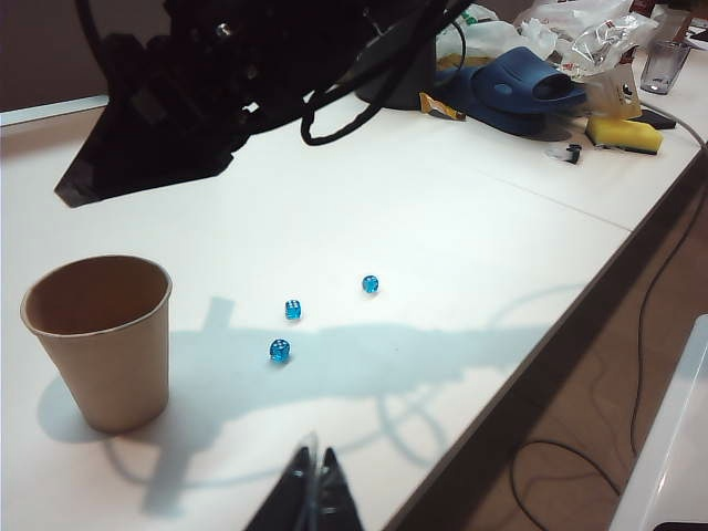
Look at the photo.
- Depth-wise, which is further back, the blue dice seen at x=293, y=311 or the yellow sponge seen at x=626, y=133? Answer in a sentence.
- I'd go with the yellow sponge.
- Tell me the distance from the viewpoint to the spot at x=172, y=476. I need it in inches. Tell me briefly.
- Roughly 11.7 inches from the viewpoint.
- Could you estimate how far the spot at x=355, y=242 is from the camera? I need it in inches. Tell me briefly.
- About 20.8 inches.
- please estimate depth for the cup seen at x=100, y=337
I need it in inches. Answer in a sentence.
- The camera is 10.2 inches from the cup seen at x=100, y=337.
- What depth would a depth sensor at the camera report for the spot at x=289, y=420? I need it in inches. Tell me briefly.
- Approximately 13.3 inches.
